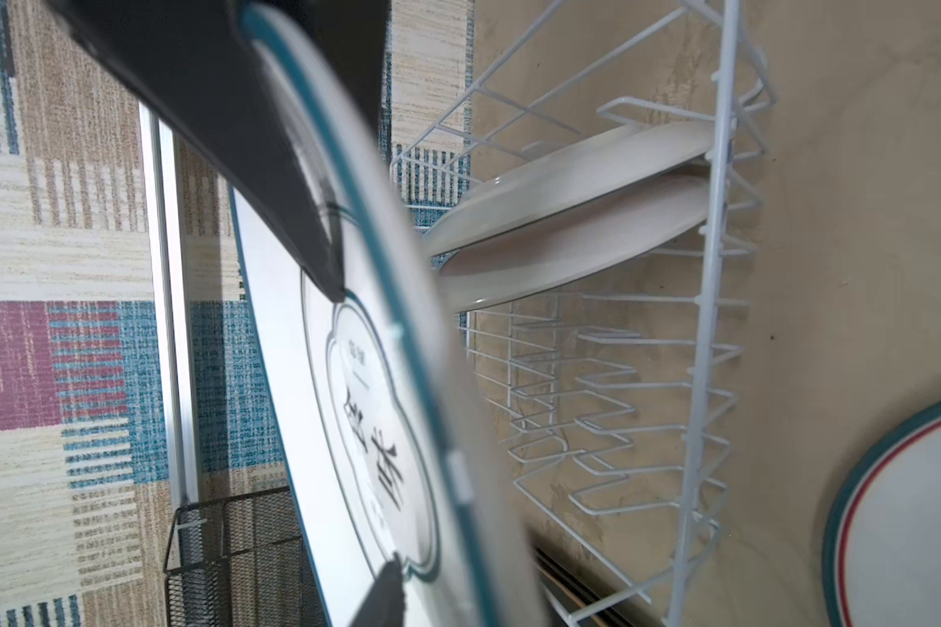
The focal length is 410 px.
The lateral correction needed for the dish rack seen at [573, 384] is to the right.
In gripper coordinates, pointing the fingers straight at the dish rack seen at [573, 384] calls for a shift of 118 millimeters right and 116 millimeters down.
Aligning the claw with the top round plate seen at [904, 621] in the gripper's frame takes 193 millimeters right and 87 millimeters down.
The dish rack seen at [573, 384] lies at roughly 394 millimeters from the camera.
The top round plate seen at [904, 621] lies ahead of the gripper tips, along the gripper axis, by 43 millimeters.
